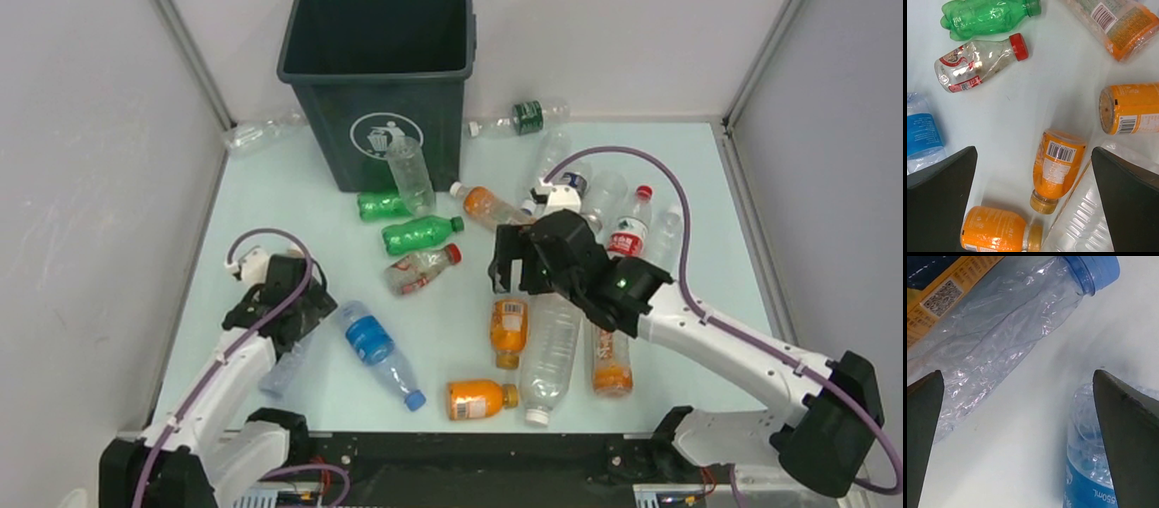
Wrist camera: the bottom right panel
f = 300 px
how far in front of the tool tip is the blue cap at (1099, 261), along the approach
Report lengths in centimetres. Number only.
5.7
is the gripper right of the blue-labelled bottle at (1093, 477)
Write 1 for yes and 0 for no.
0
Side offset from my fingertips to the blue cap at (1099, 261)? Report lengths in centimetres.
right by 4.6
